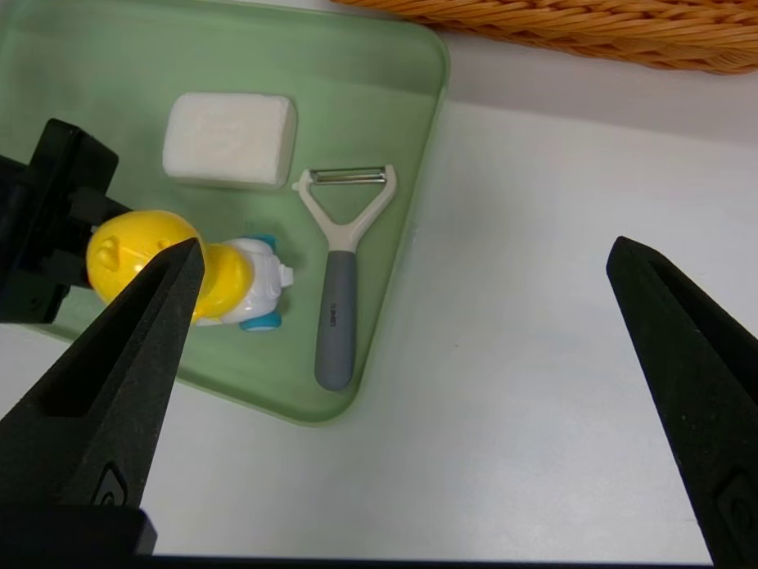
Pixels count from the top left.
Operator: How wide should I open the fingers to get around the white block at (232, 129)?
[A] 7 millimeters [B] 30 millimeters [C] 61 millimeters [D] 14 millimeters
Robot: C
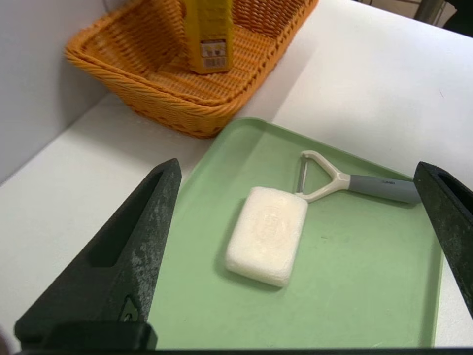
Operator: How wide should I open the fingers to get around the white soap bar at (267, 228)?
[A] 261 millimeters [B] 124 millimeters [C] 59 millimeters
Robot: C
